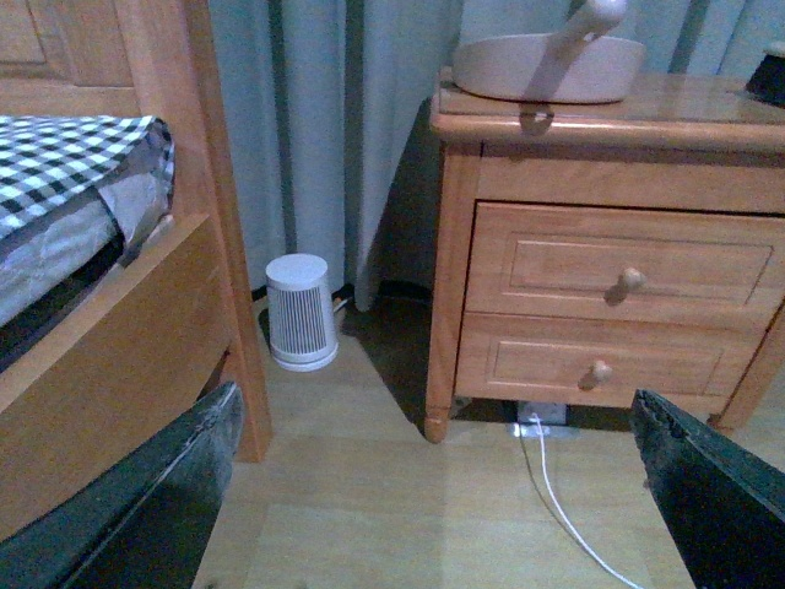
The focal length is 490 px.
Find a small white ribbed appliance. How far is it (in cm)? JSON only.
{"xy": [301, 311], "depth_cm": 86.7}
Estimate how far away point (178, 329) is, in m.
0.444
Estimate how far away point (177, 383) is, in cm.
44.4
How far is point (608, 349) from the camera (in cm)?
62.1
